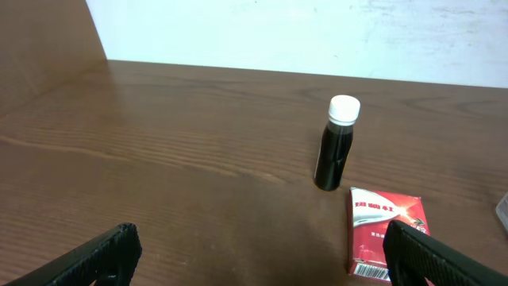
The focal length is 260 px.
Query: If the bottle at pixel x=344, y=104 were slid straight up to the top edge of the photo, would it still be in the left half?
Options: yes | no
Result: no
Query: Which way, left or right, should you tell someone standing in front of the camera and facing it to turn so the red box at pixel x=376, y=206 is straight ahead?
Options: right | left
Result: left
